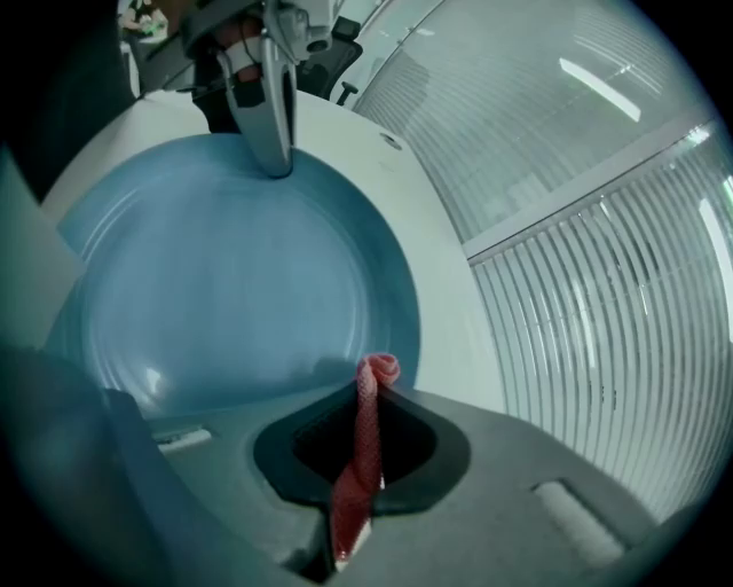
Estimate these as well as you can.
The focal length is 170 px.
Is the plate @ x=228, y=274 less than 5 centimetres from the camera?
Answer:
No.
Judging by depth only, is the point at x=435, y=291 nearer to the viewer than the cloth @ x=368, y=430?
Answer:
No.
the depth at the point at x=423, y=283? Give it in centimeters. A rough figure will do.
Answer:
20 centimetres.
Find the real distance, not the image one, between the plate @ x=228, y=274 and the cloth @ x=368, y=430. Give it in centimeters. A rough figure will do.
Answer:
12 centimetres.
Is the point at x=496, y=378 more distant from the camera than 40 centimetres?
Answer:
No.
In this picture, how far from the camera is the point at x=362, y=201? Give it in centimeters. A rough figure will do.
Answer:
14 centimetres.
